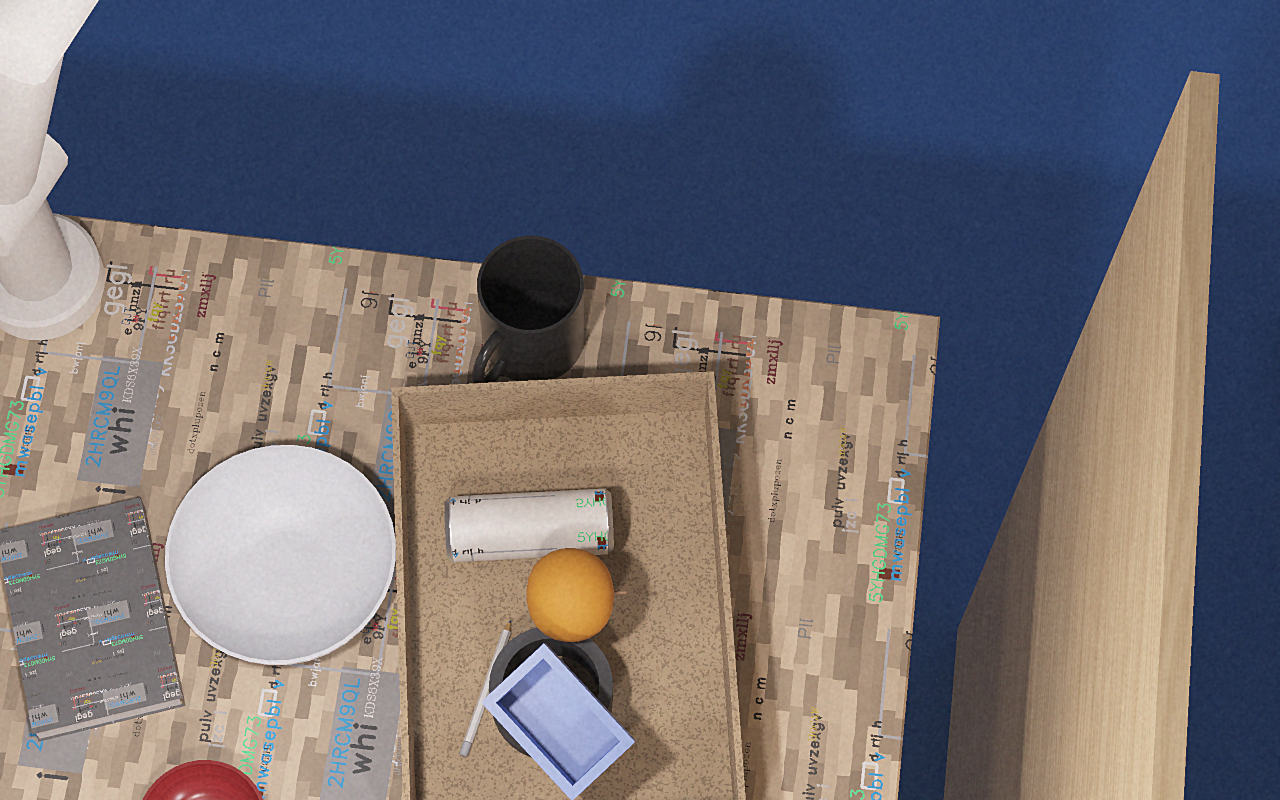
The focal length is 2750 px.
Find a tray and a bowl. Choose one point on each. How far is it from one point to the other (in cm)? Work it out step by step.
Tray: pixel (558, 721), depth: about 212.3 cm
Bowl: pixel (280, 554), depth: about 222.8 cm
Difference in the image plane: about 26.0 cm
Depth difference = 222.8 - 212.3 = 10.5 cm
Straight-line distance = sqrt(difference in the image plane^2 + depth difference^2) = sqrt(26.0^2 + 10.5^2) = 28.0 cm
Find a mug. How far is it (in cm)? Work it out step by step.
Position in the image: (529, 301)
Edges: (528, 236), (528, 380)
Size in pixels = 380 - 236 = 144 px
True size: about 12.3 cm
Distance from the camera = focal length * true size / size in pixels = 2750 * 12.3 / 144 = 234.9 cm
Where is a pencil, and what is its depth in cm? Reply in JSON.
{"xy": [483, 695], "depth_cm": 218.1}
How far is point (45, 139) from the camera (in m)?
2.114
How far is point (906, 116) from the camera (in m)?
3.400
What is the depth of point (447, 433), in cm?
226.9
